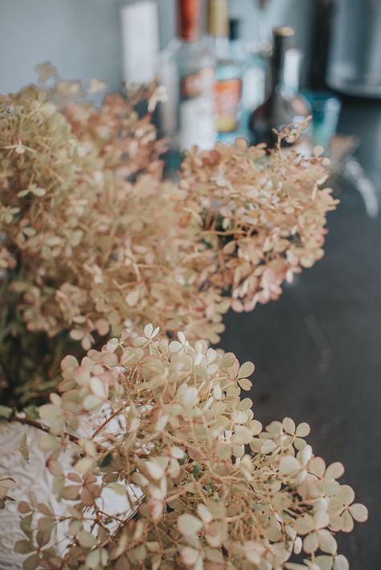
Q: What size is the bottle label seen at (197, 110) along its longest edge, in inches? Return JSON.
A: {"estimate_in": 4.5}
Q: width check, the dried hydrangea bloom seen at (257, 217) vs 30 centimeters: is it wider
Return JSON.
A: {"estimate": false}
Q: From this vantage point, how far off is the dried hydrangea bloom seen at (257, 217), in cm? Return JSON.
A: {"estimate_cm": 79.6}
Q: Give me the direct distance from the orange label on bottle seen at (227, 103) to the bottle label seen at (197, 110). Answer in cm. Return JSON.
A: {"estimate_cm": 9.9}
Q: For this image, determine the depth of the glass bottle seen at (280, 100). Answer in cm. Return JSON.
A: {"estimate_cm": 130.4}
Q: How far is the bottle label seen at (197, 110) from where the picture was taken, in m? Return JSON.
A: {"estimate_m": 1.343}
